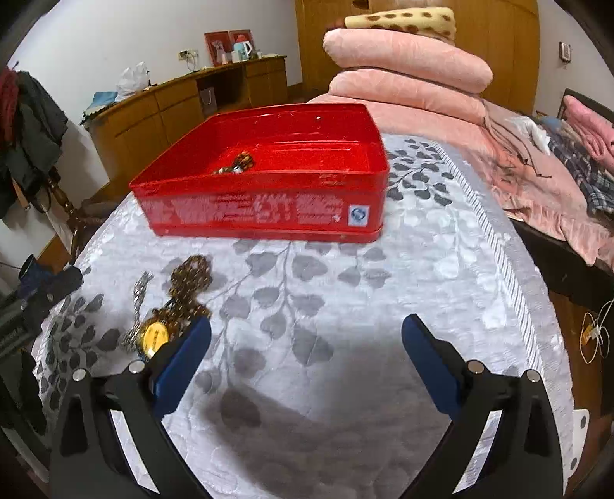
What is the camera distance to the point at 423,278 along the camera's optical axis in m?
0.169

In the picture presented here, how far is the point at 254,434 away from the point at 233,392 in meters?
0.030

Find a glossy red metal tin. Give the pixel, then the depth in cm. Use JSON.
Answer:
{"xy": [267, 200], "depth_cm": 18.0}

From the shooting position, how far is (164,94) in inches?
45.01

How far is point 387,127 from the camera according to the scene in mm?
627

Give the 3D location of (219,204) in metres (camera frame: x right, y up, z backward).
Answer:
(-0.073, 0.038, -0.187)

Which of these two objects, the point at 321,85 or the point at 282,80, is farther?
the point at 321,85

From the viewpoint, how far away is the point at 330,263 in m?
0.188

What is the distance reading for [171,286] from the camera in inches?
7.09

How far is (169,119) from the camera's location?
1270 millimetres

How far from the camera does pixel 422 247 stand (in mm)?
191

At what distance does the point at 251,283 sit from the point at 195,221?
85 millimetres

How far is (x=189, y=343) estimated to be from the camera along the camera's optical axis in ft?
0.273

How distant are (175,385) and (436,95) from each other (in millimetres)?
975

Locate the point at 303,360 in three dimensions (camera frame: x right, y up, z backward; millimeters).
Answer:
(-2, -69, -136)

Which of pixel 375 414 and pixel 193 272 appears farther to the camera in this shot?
pixel 193 272

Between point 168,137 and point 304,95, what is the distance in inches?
88.51

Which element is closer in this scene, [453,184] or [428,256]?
[428,256]
